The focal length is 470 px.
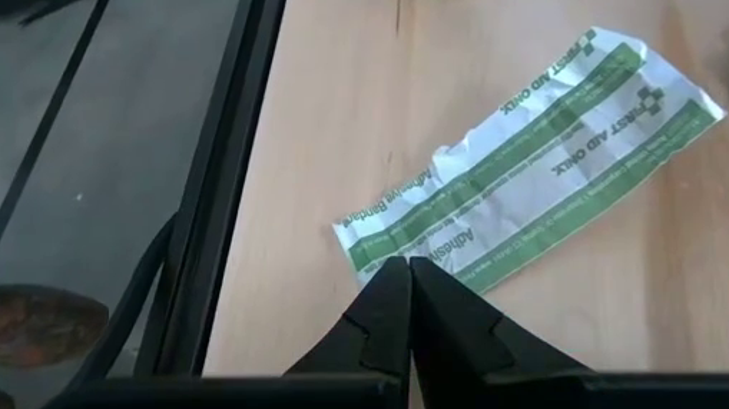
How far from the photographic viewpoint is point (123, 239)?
1196 millimetres

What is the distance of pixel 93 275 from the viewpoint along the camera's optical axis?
117.5 centimetres

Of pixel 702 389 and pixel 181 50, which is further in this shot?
pixel 181 50

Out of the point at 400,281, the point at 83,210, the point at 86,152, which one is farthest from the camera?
the point at 86,152

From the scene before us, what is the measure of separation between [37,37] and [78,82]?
370 mm

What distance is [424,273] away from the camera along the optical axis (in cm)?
9.4

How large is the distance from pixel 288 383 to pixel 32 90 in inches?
76.29

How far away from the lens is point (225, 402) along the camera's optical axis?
3.5 centimetres

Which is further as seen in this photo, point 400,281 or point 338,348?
point 400,281

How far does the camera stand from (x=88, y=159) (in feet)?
4.436

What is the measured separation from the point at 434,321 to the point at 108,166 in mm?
1450

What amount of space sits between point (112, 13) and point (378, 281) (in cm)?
189.7

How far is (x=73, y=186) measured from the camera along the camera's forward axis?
132.6 centimetres

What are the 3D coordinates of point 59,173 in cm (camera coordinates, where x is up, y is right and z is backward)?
(9.1, -89.9, -136.4)

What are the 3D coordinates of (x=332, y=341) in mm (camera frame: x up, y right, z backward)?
(-19, -4, -67)

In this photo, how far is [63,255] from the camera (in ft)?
4.046

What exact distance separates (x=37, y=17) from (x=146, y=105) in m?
0.812

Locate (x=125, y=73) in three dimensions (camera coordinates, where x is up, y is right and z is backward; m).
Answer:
(0.417, -0.759, -1.464)

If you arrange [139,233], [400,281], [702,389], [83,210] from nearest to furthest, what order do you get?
[702,389], [400,281], [139,233], [83,210]

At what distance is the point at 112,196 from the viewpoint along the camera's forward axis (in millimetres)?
1268

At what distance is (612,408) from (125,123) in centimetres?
154.1

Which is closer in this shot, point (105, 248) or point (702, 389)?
point (702, 389)

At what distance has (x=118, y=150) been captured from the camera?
1.330 metres
